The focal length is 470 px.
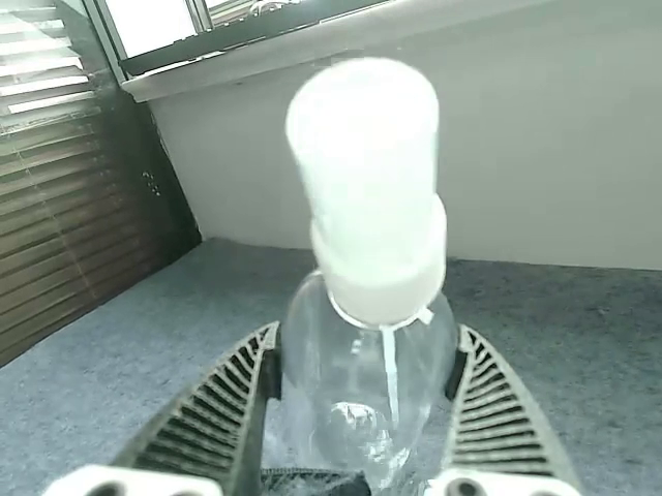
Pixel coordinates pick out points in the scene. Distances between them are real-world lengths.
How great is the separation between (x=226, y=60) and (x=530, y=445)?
0.52 m

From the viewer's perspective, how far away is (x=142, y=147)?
0.70 meters

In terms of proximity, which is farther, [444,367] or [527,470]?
[444,367]

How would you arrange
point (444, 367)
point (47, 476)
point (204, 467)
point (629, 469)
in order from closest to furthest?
point (204, 467), point (444, 367), point (629, 469), point (47, 476)

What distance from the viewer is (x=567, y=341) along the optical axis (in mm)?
366

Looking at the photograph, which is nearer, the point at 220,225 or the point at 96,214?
the point at 96,214

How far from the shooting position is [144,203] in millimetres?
716

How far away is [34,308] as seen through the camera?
0.62 meters

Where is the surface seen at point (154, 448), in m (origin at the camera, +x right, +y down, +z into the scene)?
(-0.031, 0.034, 0.078)

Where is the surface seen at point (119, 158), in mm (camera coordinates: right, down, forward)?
(-324, -131, 680)

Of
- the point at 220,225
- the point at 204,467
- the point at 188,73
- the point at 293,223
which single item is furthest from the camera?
the point at 220,225

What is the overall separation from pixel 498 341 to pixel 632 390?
0.10 meters

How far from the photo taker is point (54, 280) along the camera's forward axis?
0.63 metres

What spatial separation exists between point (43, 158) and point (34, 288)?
0.17 meters

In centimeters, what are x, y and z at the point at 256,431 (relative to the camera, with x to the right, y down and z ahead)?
(-1.8, 3.8, 9.8)

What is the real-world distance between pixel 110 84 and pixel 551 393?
0.67m

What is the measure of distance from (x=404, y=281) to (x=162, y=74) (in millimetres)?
596

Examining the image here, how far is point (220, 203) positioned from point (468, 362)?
0.66 meters

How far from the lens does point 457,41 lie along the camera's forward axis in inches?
16.23

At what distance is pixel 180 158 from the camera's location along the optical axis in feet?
2.39

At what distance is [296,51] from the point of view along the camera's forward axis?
0.46 m

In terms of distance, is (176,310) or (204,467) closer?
(204,467)

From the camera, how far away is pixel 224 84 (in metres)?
0.59
